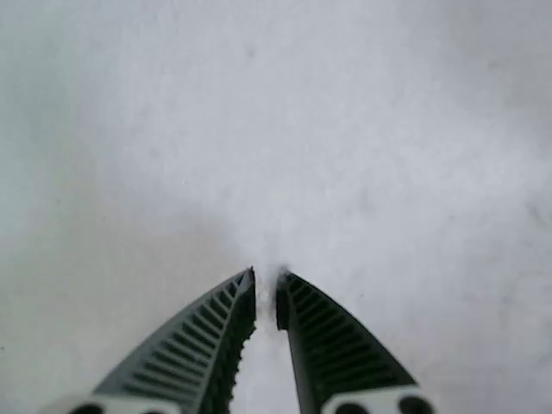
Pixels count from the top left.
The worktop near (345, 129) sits 0.167 metres from the camera.
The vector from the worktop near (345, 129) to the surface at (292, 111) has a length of 0.024 metres.
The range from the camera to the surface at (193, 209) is 0.163 metres.
